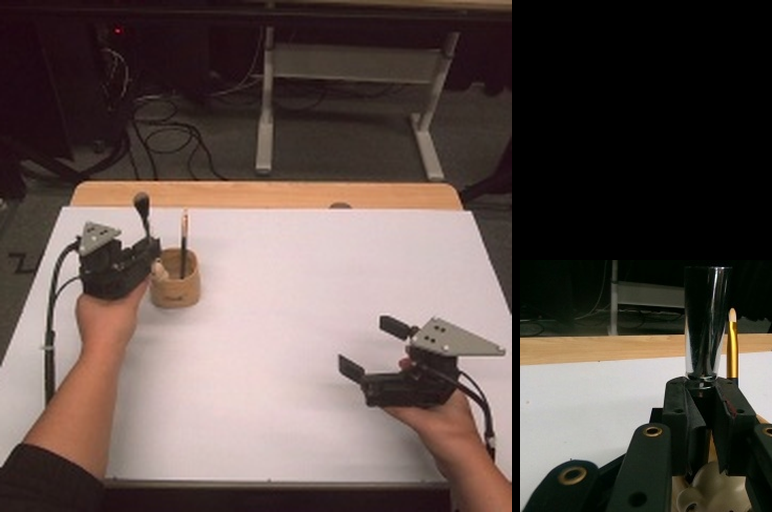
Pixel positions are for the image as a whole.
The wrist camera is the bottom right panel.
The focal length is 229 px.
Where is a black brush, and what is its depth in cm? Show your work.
Position in the image: (707, 323)
Edges: (686, 328), (724, 328)
Span in pixels = 724 − 686 = 38 px
Physical span ≈ 1.5 cm
Depth = focal length × physical span ÷ span in pixels = 229 × 1.5 ÷ 38 = 9.0 cm
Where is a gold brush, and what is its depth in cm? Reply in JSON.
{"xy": [732, 346], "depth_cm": 13.6}
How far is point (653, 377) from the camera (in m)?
0.287
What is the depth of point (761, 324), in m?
2.446
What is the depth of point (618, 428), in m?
0.219
